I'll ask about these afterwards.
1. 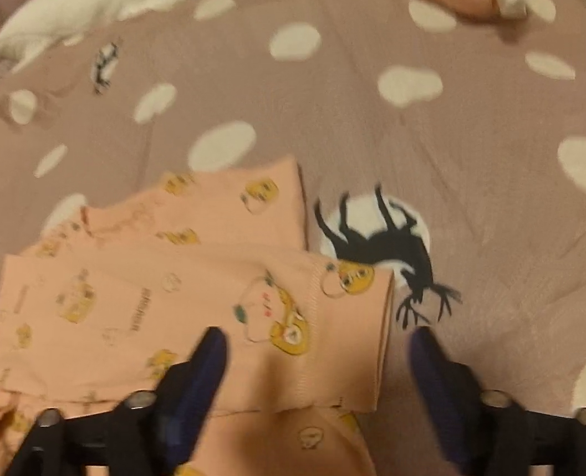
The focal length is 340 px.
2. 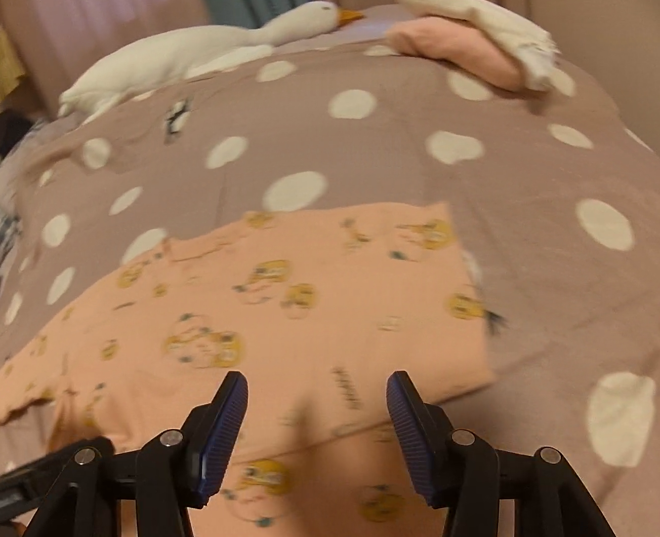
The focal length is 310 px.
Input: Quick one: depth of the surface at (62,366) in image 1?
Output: 204mm
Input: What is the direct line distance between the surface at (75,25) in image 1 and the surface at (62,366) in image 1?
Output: 676mm
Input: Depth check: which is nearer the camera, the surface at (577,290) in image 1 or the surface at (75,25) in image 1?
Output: the surface at (577,290) in image 1
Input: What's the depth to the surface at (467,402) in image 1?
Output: 69mm
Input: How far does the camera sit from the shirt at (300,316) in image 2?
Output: 225mm
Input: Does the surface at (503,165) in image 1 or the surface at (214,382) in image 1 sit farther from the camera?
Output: the surface at (503,165) in image 1
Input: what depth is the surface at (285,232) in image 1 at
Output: 216mm
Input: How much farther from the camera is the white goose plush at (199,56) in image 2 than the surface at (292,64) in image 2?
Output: 96mm
